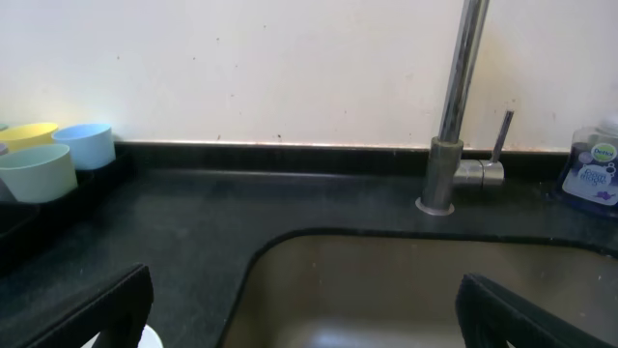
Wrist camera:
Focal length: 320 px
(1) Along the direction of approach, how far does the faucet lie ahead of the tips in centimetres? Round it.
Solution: 28 centimetres
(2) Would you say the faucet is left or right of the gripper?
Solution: right
